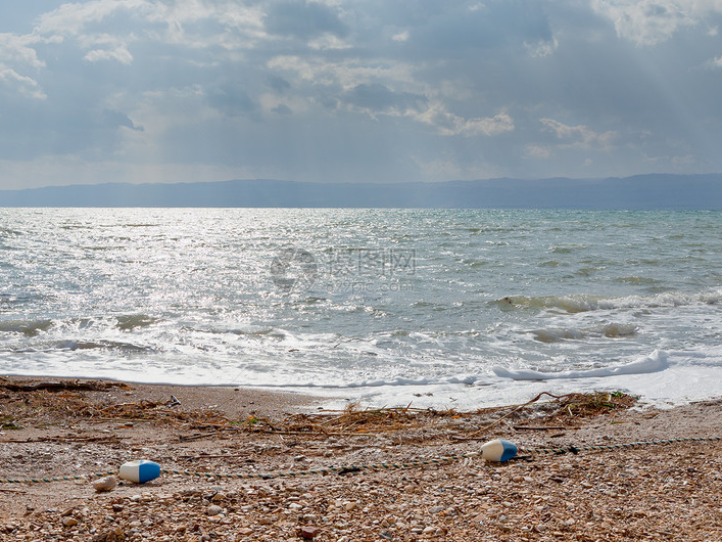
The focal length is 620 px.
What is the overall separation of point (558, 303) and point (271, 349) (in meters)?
6.51

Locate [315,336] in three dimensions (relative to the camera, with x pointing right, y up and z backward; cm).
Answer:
(-74, -105, -987)

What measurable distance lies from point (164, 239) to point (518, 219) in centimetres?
3803

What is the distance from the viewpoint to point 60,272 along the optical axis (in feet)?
60.0

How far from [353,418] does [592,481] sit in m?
2.53

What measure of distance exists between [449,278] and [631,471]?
13.1 meters

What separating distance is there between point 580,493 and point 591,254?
68.4 feet

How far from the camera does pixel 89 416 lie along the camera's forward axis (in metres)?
5.71

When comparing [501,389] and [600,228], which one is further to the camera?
[600,228]

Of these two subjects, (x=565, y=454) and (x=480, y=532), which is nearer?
(x=480, y=532)

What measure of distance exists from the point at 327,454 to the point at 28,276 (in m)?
15.7

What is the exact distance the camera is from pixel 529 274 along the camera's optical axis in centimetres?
1735

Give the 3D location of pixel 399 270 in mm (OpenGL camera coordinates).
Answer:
(1178, 14, -18886)

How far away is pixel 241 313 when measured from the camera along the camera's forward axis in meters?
11.9

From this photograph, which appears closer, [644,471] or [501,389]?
[644,471]

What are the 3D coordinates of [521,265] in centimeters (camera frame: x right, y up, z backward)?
(503, 17, -1958)

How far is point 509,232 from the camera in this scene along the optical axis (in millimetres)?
37021

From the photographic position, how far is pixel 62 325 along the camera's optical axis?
10.6 meters

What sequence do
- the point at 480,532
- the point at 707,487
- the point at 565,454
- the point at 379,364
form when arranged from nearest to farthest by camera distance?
the point at 480,532, the point at 707,487, the point at 565,454, the point at 379,364

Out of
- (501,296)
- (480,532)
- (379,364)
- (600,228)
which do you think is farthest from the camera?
(600,228)

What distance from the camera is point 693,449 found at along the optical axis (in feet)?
13.5

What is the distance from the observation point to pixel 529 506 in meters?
3.09

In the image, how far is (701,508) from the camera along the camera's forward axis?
3.09 m
